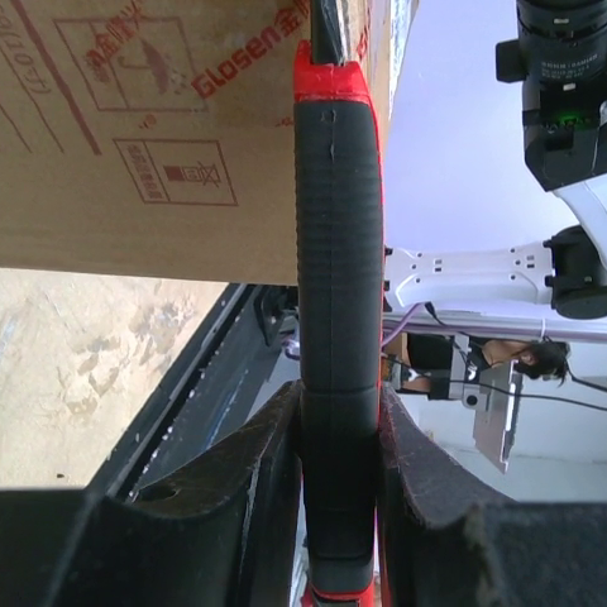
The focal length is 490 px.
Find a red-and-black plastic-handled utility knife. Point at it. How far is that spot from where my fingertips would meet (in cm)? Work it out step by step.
Where the fingertips would meet: at (338, 389), depth ≈ 14.8 cm
Red-and-black plastic-handled utility knife: at (339, 192), depth ≈ 9.1 cm
Forward = object depth − fingertip depth = 9.1 − 14.8 = -5.7 cm
Right of the fingertips ≈ 0.3 cm
Down from the fingertips ≈ -4.6 cm
Total distance = √(forward² + right² + down²) = √((-5.7)² + 0.3² + (-4.6)²) = 7.3 cm
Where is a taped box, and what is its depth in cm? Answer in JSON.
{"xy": [123, 127], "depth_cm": 13.1}
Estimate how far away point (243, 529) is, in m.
0.07
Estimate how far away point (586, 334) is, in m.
0.94
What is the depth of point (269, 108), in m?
0.12
